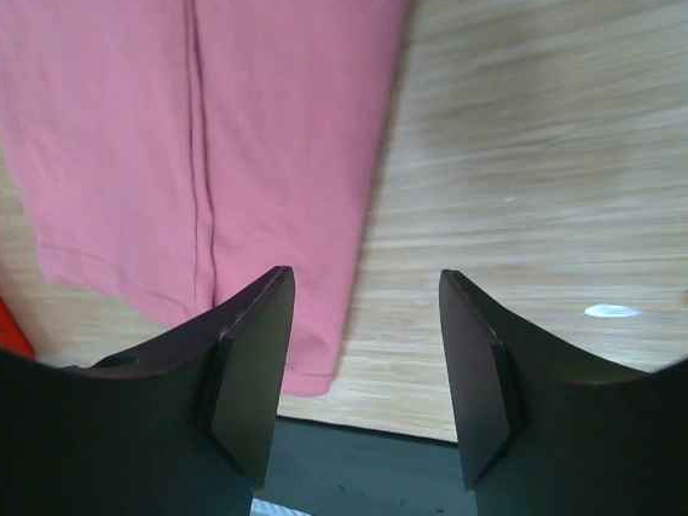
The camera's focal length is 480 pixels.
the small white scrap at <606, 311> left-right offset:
right: 95 mm
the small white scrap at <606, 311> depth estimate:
185 mm
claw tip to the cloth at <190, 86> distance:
128 mm
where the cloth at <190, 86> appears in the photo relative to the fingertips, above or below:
above
